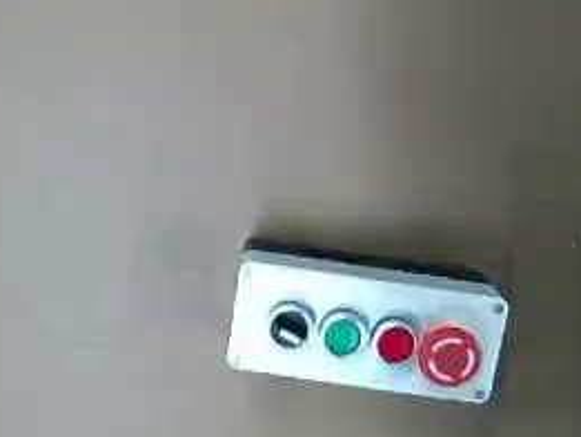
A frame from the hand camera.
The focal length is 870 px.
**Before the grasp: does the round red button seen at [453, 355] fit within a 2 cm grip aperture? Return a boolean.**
False

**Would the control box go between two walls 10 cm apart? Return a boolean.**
True

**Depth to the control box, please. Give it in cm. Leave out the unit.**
53.6

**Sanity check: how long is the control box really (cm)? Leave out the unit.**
17.0

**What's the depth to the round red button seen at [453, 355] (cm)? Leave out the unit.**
52.4

